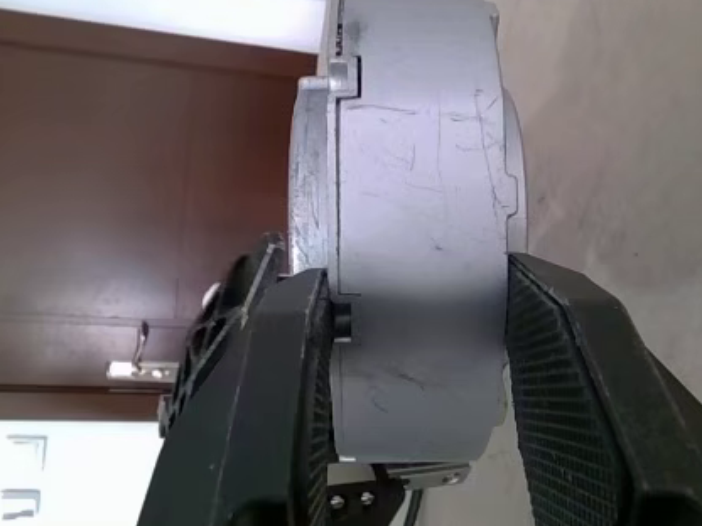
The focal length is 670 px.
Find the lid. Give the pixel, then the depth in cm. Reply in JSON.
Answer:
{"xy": [313, 182], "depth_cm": 10.3}

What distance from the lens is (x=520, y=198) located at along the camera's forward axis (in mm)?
96

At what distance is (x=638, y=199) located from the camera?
174 mm

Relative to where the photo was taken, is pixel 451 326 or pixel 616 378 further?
pixel 451 326

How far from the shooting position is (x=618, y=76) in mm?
183

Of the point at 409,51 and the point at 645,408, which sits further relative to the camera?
the point at 409,51

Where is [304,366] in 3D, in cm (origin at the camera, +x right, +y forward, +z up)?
(-0.5, 7.3, -1.1)

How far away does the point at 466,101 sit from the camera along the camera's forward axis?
10.1 cm

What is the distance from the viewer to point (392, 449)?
10.8 cm

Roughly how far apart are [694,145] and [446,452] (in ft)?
0.33

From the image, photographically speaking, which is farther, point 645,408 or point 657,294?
point 657,294

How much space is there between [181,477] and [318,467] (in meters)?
0.01

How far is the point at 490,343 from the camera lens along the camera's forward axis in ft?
0.32

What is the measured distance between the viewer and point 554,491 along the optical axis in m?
0.08

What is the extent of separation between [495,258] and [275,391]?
41 millimetres

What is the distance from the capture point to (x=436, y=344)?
98 mm

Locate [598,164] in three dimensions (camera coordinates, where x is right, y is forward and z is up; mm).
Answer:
(73, 193, 29)

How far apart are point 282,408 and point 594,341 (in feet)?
0.11
